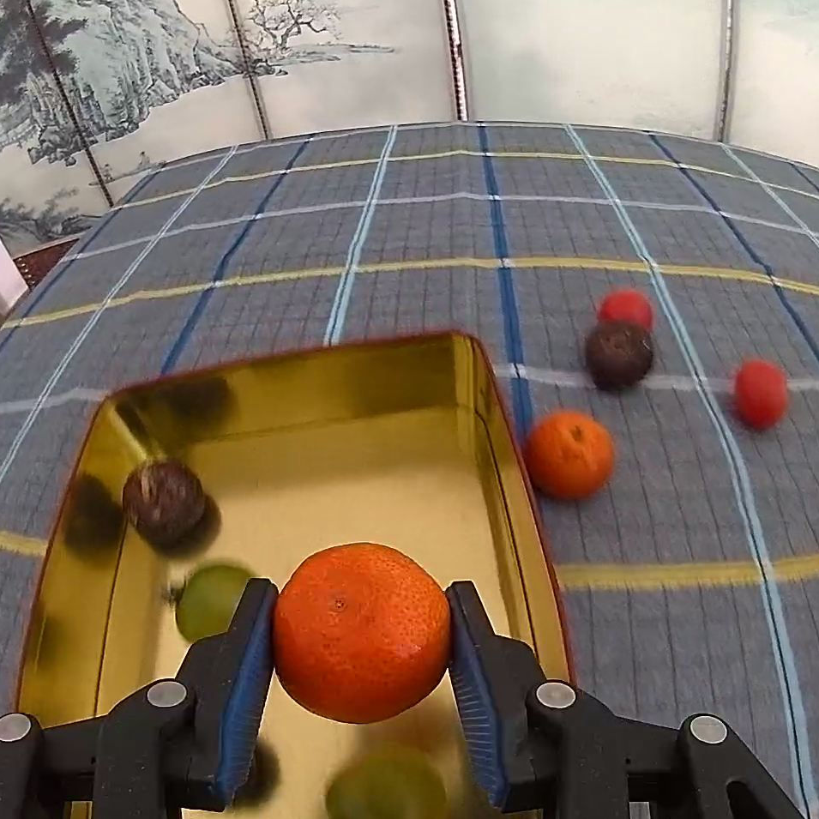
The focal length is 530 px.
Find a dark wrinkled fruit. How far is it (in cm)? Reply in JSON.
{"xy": [165, 502], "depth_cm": 21.6}
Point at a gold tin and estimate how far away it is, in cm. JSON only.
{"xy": [498, 427], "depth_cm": 19.1}
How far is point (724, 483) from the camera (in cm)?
19.7
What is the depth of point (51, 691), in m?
0.157
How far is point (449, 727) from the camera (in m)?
0.163
